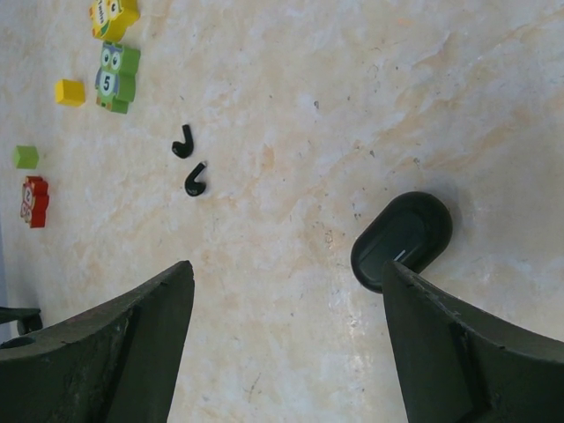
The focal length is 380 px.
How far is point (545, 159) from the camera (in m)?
0.19
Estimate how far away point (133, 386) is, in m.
0.09
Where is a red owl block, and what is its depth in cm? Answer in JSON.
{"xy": [34, 206], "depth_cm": 55.4}
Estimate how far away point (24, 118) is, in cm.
61.4
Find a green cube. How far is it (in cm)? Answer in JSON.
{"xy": [26, 153], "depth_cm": 57.1}
